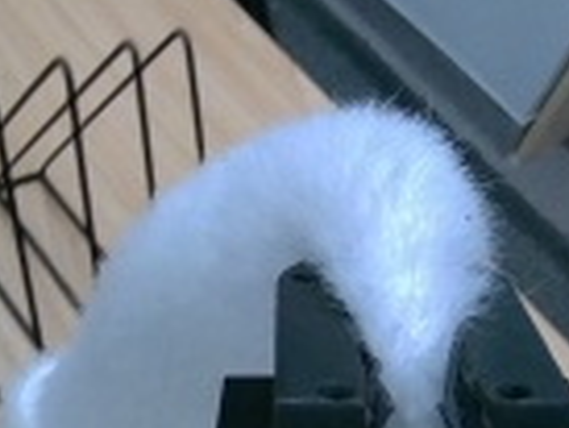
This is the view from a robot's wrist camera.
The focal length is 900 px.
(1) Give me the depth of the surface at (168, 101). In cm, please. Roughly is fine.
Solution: 62 centimeters or so.
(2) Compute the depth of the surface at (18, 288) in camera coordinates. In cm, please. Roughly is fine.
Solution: That's 48 centimeters.
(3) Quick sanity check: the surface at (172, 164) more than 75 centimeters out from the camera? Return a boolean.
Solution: false
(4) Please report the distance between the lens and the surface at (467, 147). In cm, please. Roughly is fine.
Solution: The surface at (467, 147) sits about 166 centimeters away.
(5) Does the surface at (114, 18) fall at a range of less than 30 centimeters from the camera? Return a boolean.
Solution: false
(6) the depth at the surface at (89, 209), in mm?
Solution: Close to 525 millimeters.
